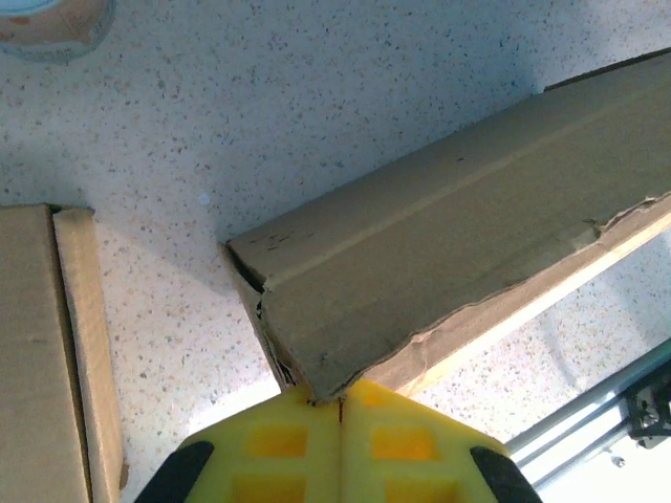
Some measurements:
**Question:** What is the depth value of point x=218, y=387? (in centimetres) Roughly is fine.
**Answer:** I'd estimate 27 cm.

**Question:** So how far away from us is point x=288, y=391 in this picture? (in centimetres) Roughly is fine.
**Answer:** About 8 cm from the camera.

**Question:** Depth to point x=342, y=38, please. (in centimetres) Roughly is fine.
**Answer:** Approximately 27 cm.

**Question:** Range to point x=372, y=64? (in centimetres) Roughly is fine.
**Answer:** About 28 cm.

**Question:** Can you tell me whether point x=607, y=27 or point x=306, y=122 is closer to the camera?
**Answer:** Point x=306, y=122, I think.

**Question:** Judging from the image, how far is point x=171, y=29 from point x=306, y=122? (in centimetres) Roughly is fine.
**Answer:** I get 10 cm.

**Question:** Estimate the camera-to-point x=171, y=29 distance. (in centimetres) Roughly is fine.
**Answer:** Roughly 24 cm from the viewpoint.

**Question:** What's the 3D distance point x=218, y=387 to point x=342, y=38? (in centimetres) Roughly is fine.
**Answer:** Best guess: 25 cm.

